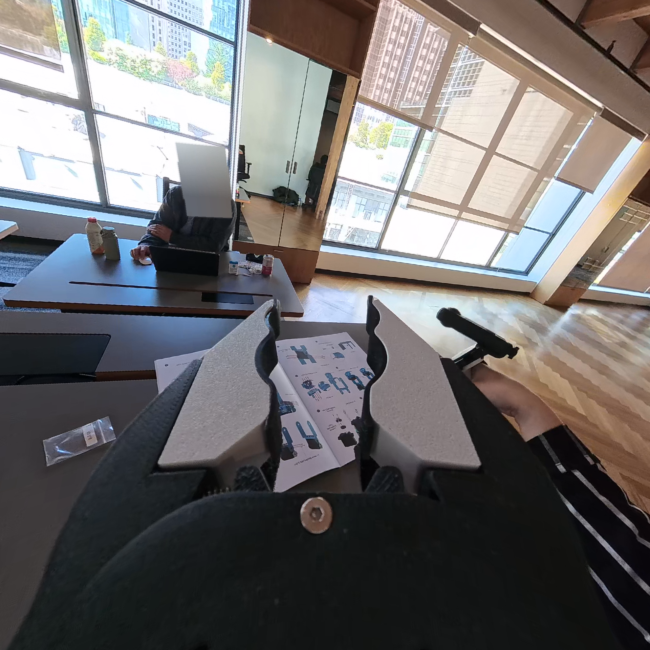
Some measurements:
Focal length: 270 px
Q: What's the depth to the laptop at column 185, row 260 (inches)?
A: 55.9 inches.
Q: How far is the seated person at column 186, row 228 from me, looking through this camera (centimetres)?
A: 180.2 centimetres.
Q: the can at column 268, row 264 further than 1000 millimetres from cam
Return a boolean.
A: True
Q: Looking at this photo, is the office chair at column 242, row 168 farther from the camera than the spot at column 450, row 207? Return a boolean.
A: False
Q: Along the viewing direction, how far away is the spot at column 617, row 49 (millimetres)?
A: 3182 millimetres.
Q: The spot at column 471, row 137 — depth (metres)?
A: 3.559 metres.
